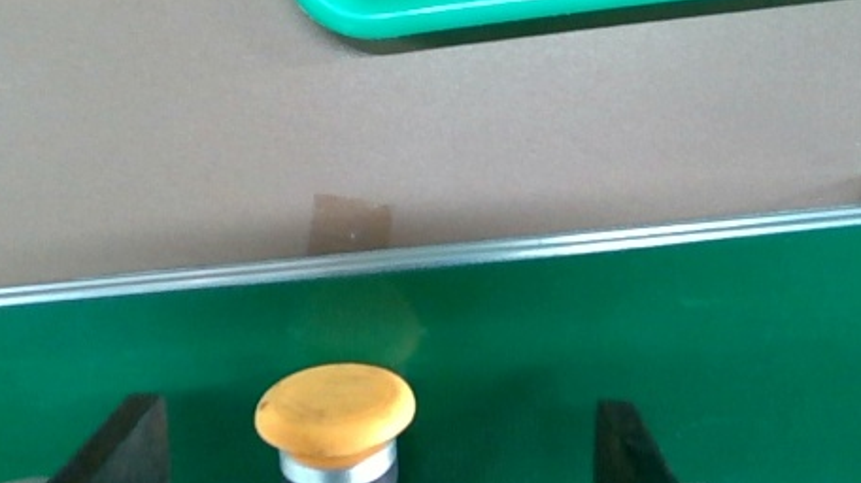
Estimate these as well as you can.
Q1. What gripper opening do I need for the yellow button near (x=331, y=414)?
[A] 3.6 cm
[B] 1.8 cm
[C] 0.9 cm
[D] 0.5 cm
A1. [A] 3.6 cm

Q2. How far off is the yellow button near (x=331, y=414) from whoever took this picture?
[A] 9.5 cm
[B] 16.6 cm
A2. [B] 16.6 cm

